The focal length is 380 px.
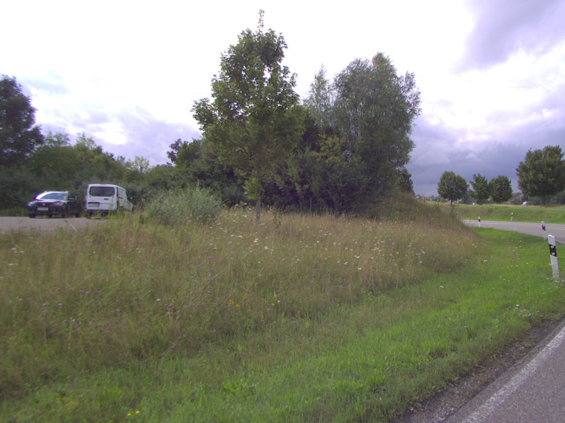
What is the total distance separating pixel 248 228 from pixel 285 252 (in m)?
3.67

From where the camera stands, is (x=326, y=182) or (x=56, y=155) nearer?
(x=326, y=182)

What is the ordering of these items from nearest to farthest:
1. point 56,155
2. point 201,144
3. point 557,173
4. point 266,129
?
point 266,129 → point 201,144 → point 56,155 → point 557,173

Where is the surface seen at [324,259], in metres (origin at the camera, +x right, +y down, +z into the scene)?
(0.93, 1.00, 8.06)

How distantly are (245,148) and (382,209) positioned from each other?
407 inches

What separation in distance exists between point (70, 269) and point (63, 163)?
3053 centimetres

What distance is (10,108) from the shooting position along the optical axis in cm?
3056

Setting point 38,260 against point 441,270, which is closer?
point 38,260

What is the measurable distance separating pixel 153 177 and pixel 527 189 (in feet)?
186

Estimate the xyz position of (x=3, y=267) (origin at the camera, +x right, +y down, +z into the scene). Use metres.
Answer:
(-4.17, 0.81, 5.97)

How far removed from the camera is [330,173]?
22.0m

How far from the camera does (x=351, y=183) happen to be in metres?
21.3

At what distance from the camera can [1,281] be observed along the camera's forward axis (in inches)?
206

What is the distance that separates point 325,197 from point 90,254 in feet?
57.3

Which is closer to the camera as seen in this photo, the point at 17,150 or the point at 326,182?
the point at 326,182

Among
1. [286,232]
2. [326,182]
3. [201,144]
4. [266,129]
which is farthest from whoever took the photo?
[201,144]

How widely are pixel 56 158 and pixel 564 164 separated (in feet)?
212

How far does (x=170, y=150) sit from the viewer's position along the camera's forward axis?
4509cm

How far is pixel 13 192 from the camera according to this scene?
84.4ft

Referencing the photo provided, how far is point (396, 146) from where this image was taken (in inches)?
915

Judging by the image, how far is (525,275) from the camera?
8.76m

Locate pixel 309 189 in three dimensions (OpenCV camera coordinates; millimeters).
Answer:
(1703, -1341, 23294)

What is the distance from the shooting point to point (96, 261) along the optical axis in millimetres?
6599
